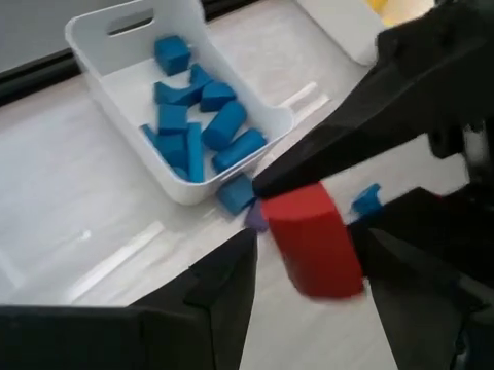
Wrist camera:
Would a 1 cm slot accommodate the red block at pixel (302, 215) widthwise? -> no
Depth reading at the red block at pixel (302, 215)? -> 9.9 cm
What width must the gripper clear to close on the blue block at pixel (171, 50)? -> 4.0 cm
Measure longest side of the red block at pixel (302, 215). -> 3.8 cm
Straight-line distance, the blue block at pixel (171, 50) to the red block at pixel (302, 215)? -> 34.3 cm
